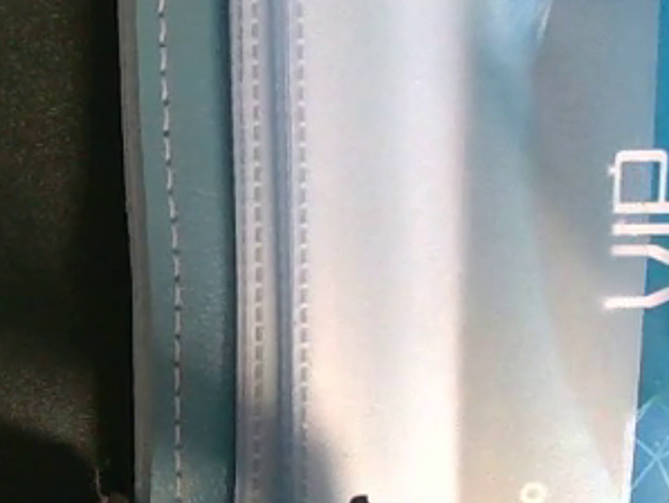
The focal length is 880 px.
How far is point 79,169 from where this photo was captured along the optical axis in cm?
8.9

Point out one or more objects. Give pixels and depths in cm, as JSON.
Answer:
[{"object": "cover", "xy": [182, 266], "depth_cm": 8.8}]

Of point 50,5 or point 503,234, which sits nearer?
point 50,5

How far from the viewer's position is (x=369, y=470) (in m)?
0.10

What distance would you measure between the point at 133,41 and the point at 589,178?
61mm

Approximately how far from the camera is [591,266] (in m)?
0.12

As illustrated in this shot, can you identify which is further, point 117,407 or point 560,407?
point 560,407

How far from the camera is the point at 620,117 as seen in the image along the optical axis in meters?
0.12

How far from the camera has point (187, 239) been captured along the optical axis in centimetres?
8.8

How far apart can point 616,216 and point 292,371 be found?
1.93 inches

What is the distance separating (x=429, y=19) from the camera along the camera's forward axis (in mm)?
99

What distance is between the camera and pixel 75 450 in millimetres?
92

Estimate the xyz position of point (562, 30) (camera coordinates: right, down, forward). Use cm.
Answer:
(2.8, -2.7, 11.1)

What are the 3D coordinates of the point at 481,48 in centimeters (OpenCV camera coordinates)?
(1.7, -2.4, 10.5)

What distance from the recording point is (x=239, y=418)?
0.09m

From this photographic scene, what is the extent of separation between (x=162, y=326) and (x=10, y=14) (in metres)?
0.03

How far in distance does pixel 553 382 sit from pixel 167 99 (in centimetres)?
6.3
